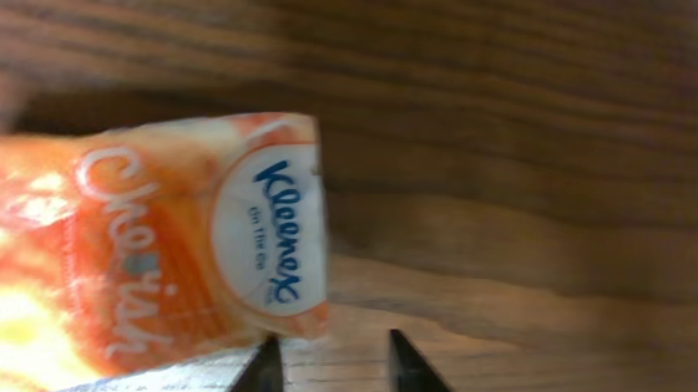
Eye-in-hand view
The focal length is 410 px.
To aim at the orange plastic-wrapped packet near (131, 244), where should the TCP go, across and up or down? Tell me briefly.
Answer: I'd say 3.6 cm to the left and 3.6 cm up.
